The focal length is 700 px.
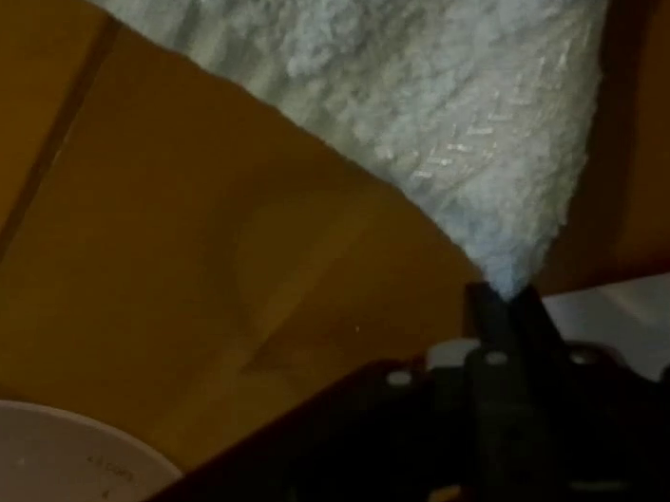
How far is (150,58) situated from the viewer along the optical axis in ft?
0.548

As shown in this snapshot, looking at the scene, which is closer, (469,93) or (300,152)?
(469,93)

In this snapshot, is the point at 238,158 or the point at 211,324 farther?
the point at 211,324

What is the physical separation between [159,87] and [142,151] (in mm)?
20

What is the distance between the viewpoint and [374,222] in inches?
7.70

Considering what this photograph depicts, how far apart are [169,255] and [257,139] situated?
48mm

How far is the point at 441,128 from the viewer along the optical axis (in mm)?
149

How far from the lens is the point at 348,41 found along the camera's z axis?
0.146 m

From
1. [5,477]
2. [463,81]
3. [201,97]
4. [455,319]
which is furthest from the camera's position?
[5,477]

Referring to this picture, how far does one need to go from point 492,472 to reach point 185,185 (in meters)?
0.127

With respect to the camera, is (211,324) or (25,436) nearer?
(211,324)

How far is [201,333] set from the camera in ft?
0.743

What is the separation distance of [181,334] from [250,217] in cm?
5.4

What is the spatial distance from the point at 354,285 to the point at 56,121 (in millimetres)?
93

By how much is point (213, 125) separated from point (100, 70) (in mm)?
29

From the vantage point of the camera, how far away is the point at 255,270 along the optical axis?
0.209 m

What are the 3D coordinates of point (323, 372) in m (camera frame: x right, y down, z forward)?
(-0.004, 0.041, 0.236)

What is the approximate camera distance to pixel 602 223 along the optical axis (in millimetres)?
190

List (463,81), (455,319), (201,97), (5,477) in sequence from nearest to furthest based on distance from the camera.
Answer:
(463,81) < (201,97) < (455,319) < (5,477)

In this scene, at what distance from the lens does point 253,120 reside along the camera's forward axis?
17.6cm

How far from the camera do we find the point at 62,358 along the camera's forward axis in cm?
23.6

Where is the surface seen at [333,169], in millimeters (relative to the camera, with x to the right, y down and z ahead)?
(0, -22, 185)

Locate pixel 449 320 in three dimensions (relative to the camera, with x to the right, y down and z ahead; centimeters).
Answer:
(3.6, 2.2, 21.8)
